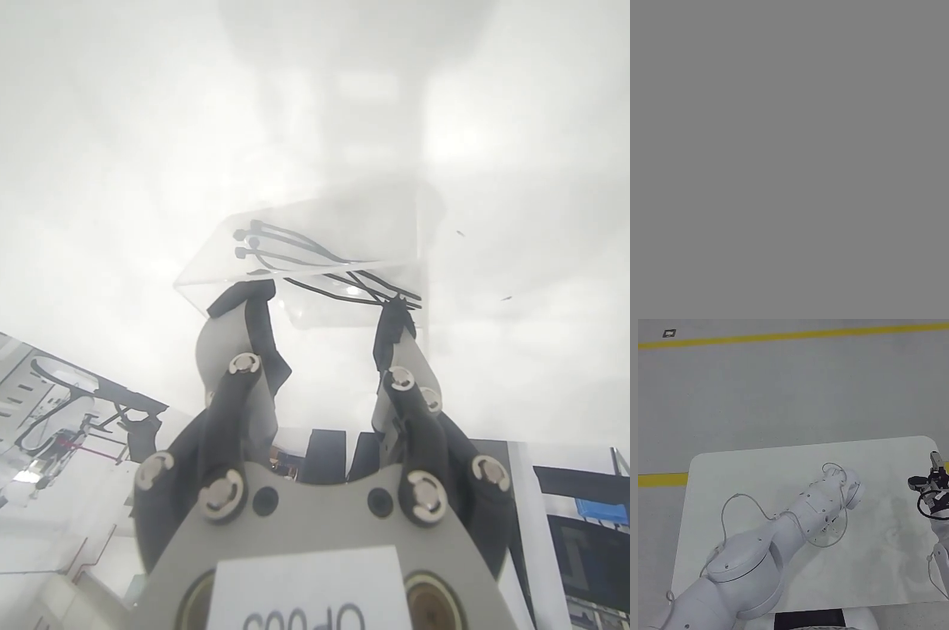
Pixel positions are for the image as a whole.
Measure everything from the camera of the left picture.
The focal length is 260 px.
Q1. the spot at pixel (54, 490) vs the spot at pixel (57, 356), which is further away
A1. spot at pixel (54, 490)

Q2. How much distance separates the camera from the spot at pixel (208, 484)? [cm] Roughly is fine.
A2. 6

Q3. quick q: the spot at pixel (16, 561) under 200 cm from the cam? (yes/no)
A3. No.

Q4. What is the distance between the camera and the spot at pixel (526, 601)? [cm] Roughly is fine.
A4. 28

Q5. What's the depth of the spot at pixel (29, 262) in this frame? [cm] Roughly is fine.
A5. 21

